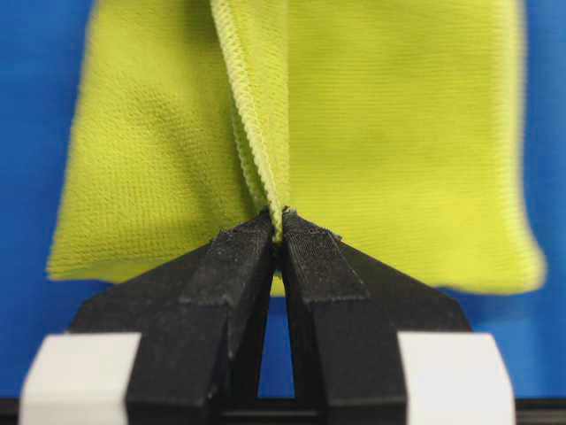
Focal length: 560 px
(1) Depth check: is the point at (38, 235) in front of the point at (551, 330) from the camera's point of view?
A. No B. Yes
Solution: A.
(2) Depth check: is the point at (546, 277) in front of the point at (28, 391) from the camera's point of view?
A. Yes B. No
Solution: B.
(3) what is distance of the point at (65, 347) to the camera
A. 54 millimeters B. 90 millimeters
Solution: B.
